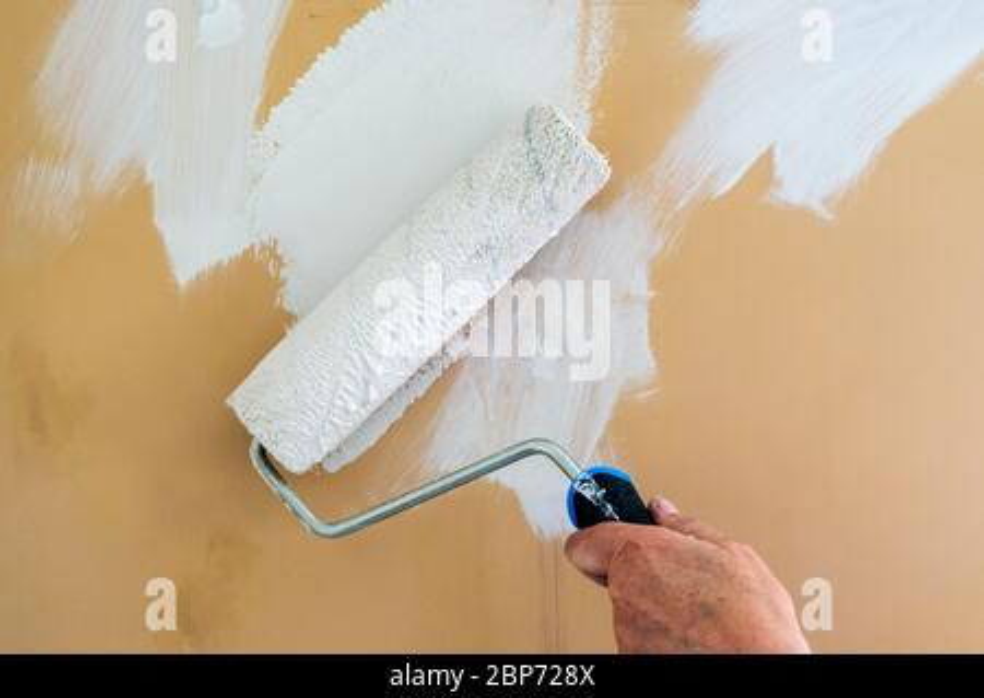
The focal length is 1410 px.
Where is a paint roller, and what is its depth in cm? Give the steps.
Position in the image: (420, 331)
Opposite edges: (289, 506), (578, 134)
Apparent size = sqrt((578 - 289)^2 + (506 - 134)^2) = 471 px
Real size: about 23.8 cm
Depth = focal length * real size / apparent size = 1410 * 23.8 / 471 = 71.2 cm
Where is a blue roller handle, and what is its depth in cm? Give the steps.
Position in the image: (613, 497)
Opposite edges: (567, 495), (643, 502)
Apparent size = sqrt((643 - 567)^2 + (502 - 495)^2) = 76 px
Real size: about 3.7 cm
Depth = focal length * real size / apparent size = 1410 * 3.7 / 76 = 68.6 cm
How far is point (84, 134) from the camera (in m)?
0.760
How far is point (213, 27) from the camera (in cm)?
76.1
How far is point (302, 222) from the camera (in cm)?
75.8
